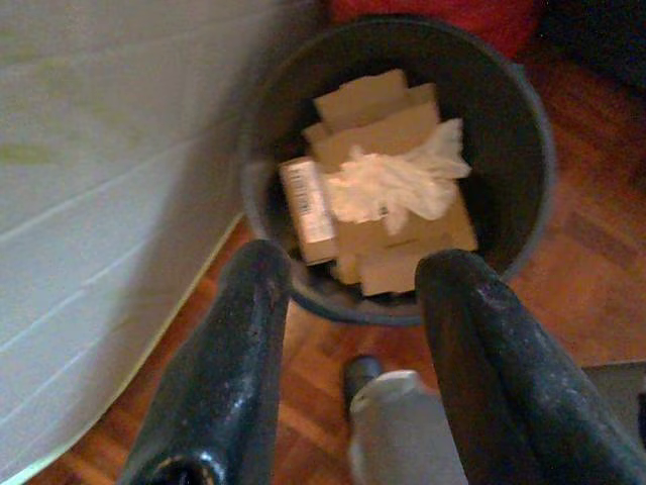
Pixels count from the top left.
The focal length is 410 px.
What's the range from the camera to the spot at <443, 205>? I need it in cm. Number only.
46.0
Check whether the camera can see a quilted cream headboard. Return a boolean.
false
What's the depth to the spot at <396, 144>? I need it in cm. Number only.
46.9
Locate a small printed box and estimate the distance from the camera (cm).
<307, 208>, 47.0 centimetres
